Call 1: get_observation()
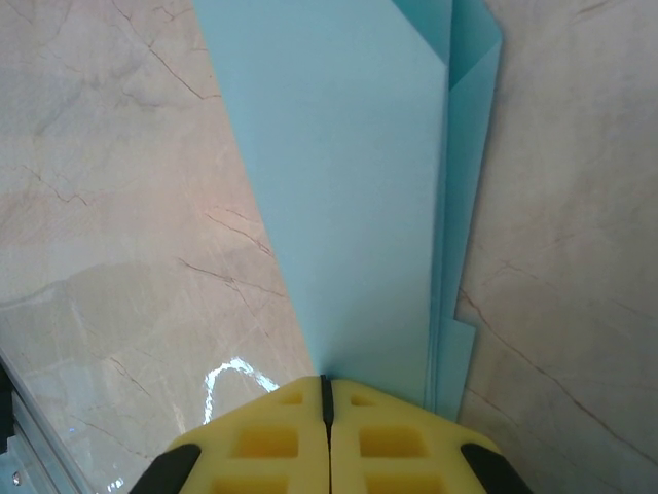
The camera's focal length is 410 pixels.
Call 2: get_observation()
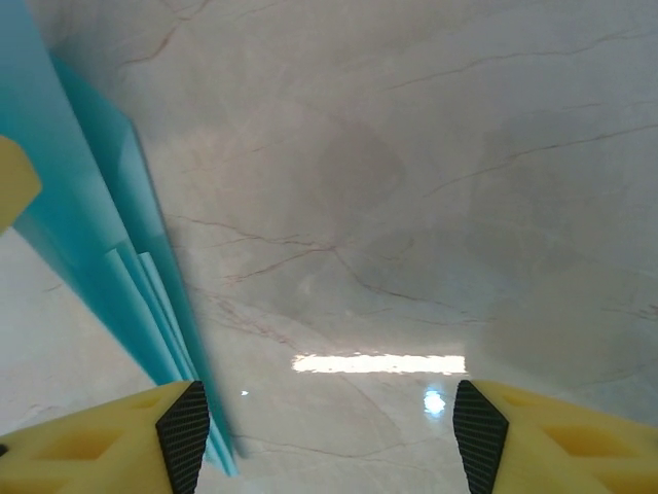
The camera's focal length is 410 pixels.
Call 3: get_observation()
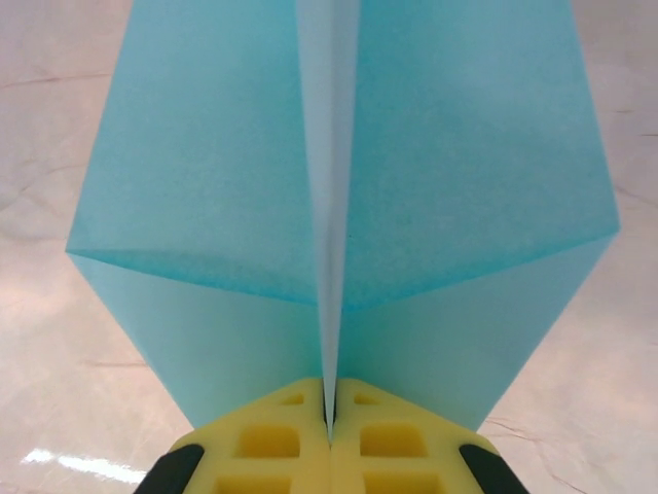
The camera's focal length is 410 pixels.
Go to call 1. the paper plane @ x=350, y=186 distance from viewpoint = 8 centimeters
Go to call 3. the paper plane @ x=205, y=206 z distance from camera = 13 centimeters
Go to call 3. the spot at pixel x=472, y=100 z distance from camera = 11 centimeters
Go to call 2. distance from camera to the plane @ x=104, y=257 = 14 centimeters
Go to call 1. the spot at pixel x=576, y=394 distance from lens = 6 centimeters
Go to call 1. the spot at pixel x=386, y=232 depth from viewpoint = 8 centimeters
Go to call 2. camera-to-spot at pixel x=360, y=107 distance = 11 centimeters
